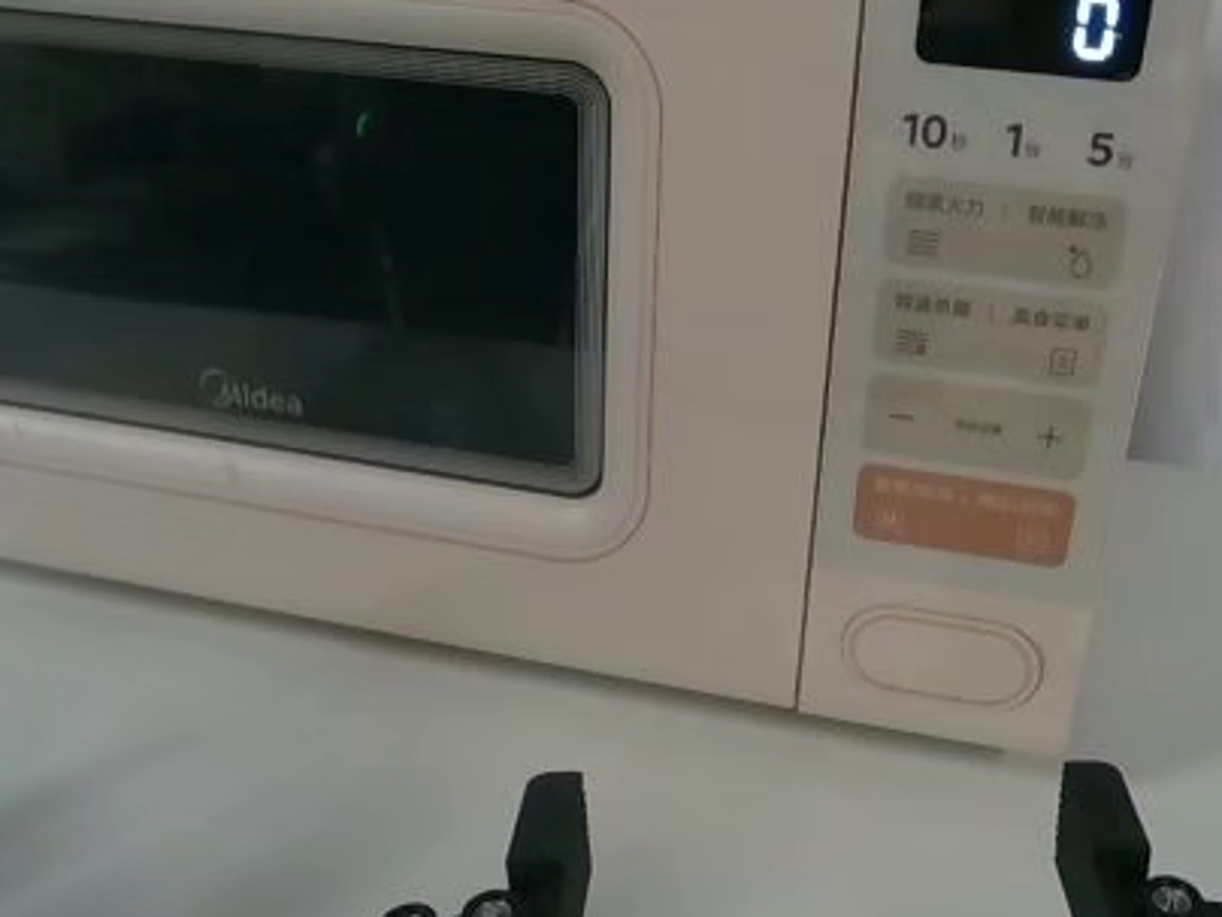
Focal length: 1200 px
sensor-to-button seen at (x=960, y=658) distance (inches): 13.5
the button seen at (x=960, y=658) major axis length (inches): 2.2
